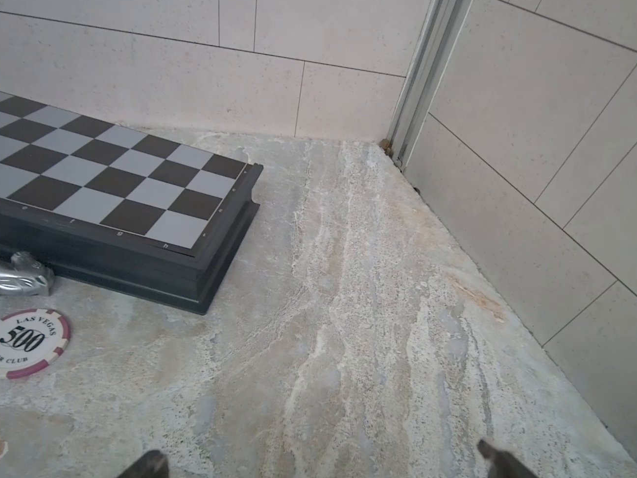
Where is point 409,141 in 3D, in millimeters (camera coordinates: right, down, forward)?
(133, -128, 500)

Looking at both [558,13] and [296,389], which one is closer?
[296,389]

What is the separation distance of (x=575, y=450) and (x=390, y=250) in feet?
0.613

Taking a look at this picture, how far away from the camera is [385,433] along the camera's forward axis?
178 millimetres

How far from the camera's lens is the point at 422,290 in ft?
0.900

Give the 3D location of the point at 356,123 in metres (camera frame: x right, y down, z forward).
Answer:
(0.053, -0.149, 0.488)

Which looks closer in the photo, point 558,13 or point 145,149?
point 145,149

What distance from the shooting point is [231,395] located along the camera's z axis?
177 millimetres

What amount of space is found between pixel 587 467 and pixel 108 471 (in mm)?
268

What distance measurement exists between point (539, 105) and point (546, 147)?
3.9 centimetres

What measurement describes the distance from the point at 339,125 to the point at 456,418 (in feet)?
1.269

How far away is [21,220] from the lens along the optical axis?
19.0cm

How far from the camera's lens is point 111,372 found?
173mm

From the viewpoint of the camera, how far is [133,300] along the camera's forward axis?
0.210 meters

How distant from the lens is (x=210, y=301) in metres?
0.219

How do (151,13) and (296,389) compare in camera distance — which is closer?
(296,389)

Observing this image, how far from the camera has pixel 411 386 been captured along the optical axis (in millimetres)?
204
